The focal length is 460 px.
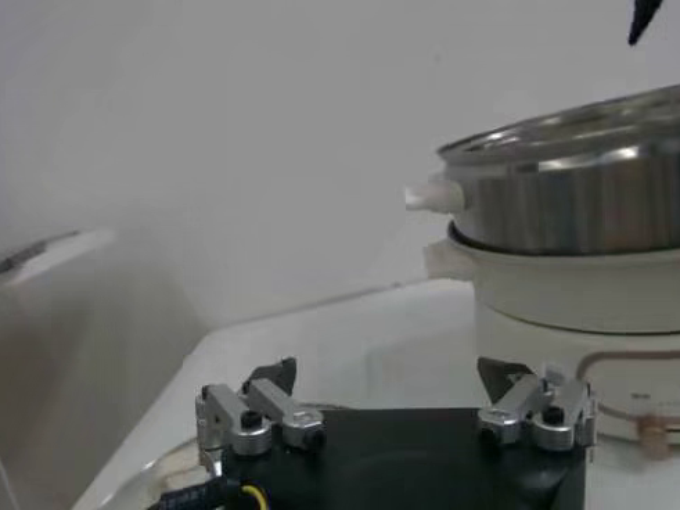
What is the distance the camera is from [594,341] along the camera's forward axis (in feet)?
0.964

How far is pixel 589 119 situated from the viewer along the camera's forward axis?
1.534 ft

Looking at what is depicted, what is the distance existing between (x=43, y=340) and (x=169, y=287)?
0.250m

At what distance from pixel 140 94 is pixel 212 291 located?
1.048ft

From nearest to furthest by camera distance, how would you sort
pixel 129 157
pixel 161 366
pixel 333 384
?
pixel 333 384 < pixel 129 157 < pixel 161 366

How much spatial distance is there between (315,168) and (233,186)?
0.131m

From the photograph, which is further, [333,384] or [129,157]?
[129,157]

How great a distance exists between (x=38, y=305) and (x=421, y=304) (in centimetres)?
64.2

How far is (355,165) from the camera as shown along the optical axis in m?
0.702

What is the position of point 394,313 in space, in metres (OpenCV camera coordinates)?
(0.078, 0.084, 0.645)

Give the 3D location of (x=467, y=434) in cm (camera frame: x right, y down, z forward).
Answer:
(4.5, 6.3, 15.6)

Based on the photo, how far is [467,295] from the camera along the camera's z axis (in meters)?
0.636

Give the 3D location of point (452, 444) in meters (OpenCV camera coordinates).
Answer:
(0.038, 0.064, 0.151)

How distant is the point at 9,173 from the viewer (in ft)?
2.403

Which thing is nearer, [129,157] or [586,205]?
[586,205]

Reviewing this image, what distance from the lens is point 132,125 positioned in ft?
2.310

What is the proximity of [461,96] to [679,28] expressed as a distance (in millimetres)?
320

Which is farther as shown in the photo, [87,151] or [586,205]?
[87,151]

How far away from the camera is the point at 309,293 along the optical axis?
759mm

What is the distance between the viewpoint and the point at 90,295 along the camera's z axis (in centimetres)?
77.9

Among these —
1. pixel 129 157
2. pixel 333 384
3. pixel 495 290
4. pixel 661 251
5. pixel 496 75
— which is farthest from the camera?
pixel 129 157

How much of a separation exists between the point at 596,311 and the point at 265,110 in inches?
21.64

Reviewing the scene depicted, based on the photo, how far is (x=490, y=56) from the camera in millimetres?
650
